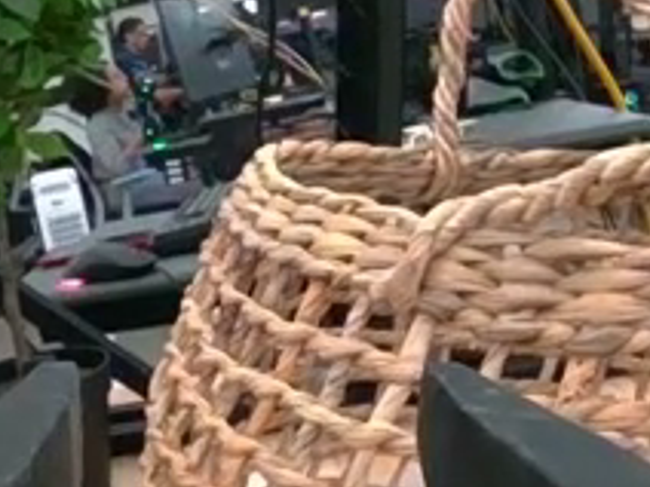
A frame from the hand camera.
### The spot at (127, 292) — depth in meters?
1.133 m

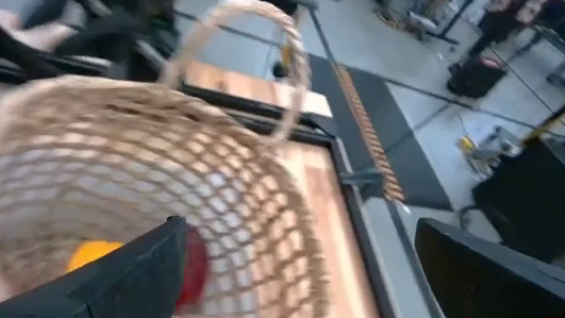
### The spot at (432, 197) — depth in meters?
2.247 m

